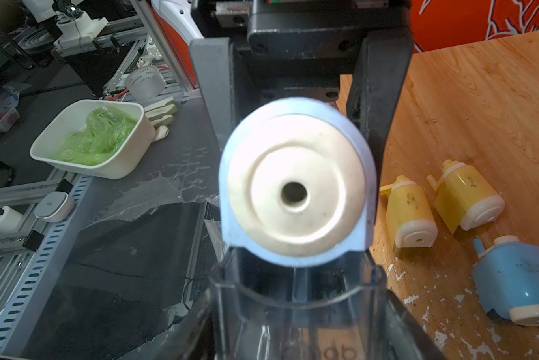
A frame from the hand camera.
Q: Edge to edge, how wide is the yellow sharpener at (409,215)?
A: 2.2 in
Q: Kindly provide the distance between the loose blue sharpener at (518,285) and the table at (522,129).
A: 12.6 in
Q: What's the z-distance of the shavings from the camera?
A: 12.0 in
